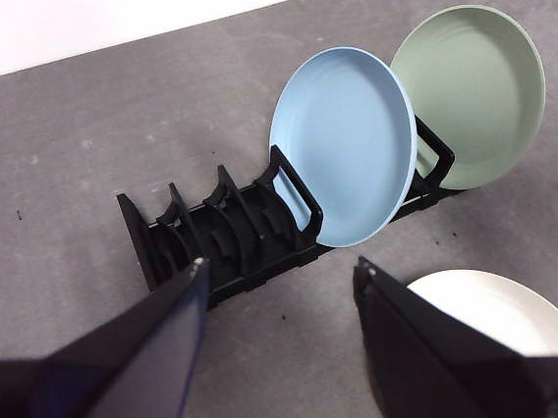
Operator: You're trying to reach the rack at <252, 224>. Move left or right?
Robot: Left.
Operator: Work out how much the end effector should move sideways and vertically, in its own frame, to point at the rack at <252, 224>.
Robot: Left: 28 mm / down: 115 mm.
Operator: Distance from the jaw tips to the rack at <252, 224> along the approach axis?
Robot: 272 mm.
